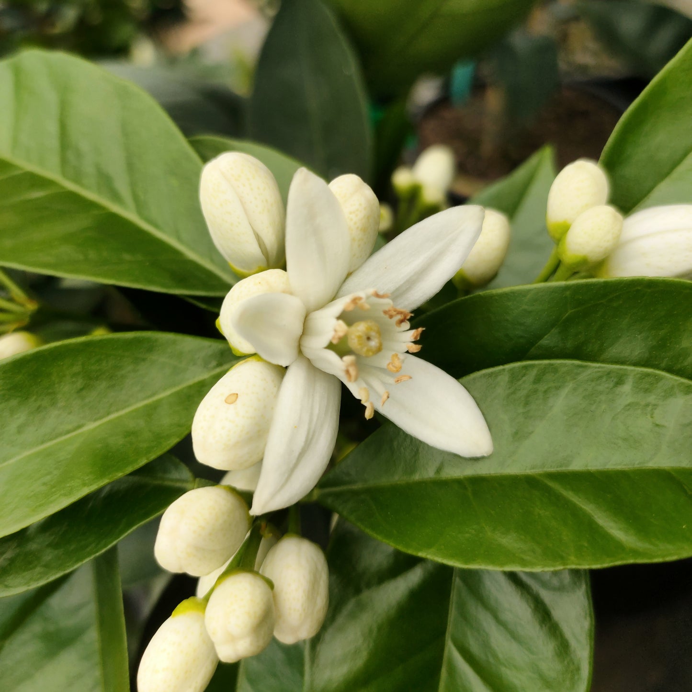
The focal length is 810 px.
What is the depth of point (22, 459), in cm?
9.2
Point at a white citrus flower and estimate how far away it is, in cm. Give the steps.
Location: (353, 337)
Edges: (295, 501), (334, 194)
Size in the image = √((334 - 295)² + (501 - 194)²) = 309 px
Physical size ≈ 3.4 cm
Distance = focal length · physical size / size in the image = 810 · 3.4 / 309 = 8.9 cm
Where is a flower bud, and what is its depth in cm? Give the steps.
Location: (243, 212)
Edges: (225, 153), (261, 270)
Size in the image = √((261 - 225)² + (270 - 153)²) = 122 px
Physical size ≈ 1.4 cm
Distance = focal length · physical size / size in the image = 810 · 1.4 / 122 = 9.3 cm
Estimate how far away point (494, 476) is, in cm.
8.8
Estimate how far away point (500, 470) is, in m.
0.09
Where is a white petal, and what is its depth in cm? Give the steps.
Location: (299, 437)
Edges: (274, 509), (320, 371)
Size in the image = √((320 - 274)² + (509 - 371)²) = 145 px
Physical size ≈ 1.5 cm
Distance = focal length · physical size / size in the image = 810 · 1.5 / 145 = 8.4 cm
